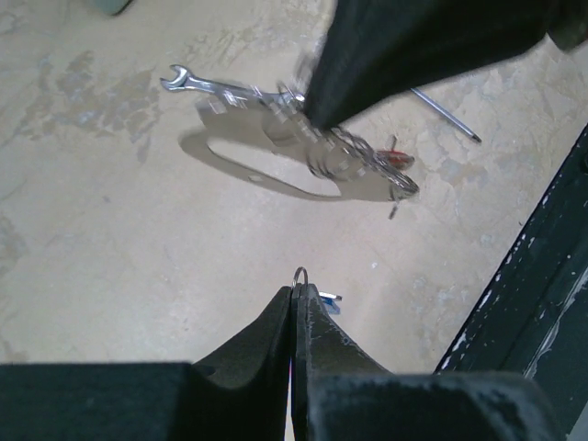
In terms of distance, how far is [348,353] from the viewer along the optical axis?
8.1cm

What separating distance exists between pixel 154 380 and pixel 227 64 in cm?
46.7

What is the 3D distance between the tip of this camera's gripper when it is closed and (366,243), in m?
0.241

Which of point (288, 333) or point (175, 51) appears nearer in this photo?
point (288, 333)

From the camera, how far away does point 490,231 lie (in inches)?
14.30

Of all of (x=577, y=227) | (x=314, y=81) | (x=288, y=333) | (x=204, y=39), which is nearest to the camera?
(x=288, y=333)

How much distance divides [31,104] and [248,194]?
0.960 feet

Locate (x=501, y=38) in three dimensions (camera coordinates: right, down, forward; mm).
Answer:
(64, -56, 117)

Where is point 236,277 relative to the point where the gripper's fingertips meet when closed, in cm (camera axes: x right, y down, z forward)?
(-5.8, 3.0, 24.2)

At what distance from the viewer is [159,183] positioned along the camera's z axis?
43.0cm

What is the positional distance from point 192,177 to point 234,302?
140mm

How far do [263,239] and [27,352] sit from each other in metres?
0.260

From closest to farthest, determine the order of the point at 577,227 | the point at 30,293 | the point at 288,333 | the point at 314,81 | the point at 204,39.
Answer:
the point at 288,333 < the point at 314,81 < the point at 577,227 < the point at 30,293 < the point at 204,39

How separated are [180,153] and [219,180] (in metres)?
0.055

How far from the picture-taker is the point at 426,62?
0.403 ft

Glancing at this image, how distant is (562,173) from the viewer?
0.364 meters

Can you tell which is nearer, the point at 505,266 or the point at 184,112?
the point at 505,266

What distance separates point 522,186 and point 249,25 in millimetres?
350

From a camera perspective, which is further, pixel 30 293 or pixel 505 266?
pixel 30 293

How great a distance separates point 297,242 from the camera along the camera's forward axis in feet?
1.280

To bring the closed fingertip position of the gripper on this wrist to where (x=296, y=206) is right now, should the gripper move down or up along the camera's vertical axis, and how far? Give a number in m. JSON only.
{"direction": "up", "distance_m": 0.040}

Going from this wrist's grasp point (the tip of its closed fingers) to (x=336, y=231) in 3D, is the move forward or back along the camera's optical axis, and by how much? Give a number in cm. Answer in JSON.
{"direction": "forward", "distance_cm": 23.8}

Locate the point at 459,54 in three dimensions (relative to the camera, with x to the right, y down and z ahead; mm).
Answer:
(53, -53, 122)

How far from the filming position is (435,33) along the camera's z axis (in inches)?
4.35

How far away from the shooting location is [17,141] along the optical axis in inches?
18.58

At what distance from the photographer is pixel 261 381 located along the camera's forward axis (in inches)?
2.52

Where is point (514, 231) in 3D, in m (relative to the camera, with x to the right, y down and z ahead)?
(0.210, 0.010, 0.360)
